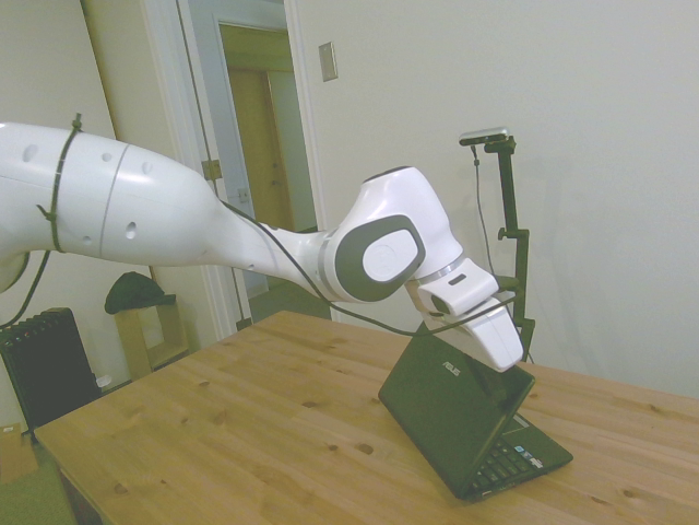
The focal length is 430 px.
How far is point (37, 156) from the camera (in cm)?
34.0
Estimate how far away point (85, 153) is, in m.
0.355
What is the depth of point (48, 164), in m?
0.341
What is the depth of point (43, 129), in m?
0.357
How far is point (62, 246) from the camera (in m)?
0.372
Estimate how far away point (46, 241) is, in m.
0.362
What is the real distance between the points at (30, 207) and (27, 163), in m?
0.034
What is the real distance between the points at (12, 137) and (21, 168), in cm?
2.9
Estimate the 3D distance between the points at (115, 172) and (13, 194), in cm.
7.4
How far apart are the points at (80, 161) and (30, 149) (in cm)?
3.5
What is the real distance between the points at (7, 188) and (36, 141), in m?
0.044
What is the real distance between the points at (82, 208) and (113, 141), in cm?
7.0
